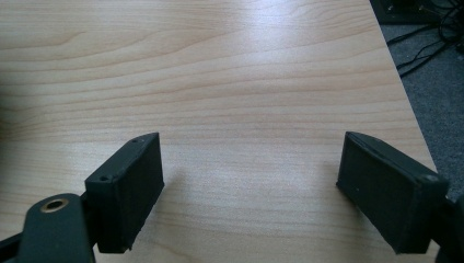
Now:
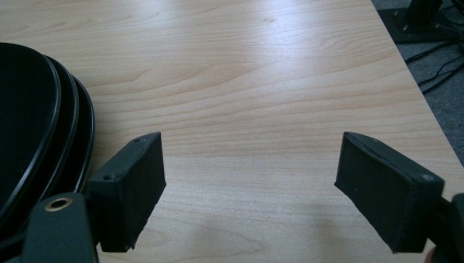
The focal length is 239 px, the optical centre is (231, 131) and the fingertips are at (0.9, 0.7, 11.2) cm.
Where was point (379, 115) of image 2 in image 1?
[348, 100]
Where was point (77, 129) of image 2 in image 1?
out of view
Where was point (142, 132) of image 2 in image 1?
[63, 110]
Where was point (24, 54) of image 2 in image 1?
out of view
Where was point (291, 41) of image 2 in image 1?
[257, 5]
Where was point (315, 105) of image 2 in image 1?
[276, 85]
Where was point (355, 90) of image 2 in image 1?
[324, 69]
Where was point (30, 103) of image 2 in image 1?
out of view
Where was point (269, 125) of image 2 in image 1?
[219, 107]
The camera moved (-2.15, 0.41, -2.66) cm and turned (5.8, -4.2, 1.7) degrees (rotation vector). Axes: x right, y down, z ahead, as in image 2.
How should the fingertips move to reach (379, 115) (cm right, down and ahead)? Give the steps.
Same point in image 1: (348, 100)
Lens distortion: small
Without the rotation = (348, 100) rotated by (-5.8, 4.2, -1.7) degrees = (369, 120)
Disparity in x = 369 − 379 = -10 px
Pixels from centre = 369 − 231 = 138 px
Depth = (focal length × move right − pixels from centre × move ahead) ÷ disparity = (239 × (-2.15) − 138 × (-2.66)) ÷ (-10) = (-513.85 − (-367.08)) ÷ (-10) = -146.77 ÷ (-10) = 14.7 cm
Right of the camera = (x − centre x) × depth ÷ focal length = (379 − 231) × 14.7 ÷ 239 = 9.1 cm
Down from the camera = (y − centre y) × depth ÷ focal length = (115 − 131) × 14.7 ÷ 239 = -1.0 cm
From the fingertips = (right, down, depth) − fingertips = (9.1, -1.0, 14.7) − (0.9, 0.7, 11.2) = (8.2, -1.7, 3.5) cm
Would closing now pinch that exact spot? no
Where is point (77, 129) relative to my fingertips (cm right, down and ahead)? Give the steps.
Same point in image 1: out of view, so can't triangulate
Estimated depth ≈ 13.0 cm
Right of the camera = (x − centre x) × depth ÷ focal length = (77 − 231) × 13.0 ÷ 239 = -8.4 cm
Down from the camera = (y − centre y) × depth ÷ focal length = (129 − 131) × 13.0 ÷ 239 = -0.1 cm
From the fingertips = (right, down, depth) − fingertips = (-8.4, -0.1, 13.0) − (0.9, 0.7, 11.2) = (-9.3, -0.8, 1.8) cm
Would closing now pinch that exact spot? no
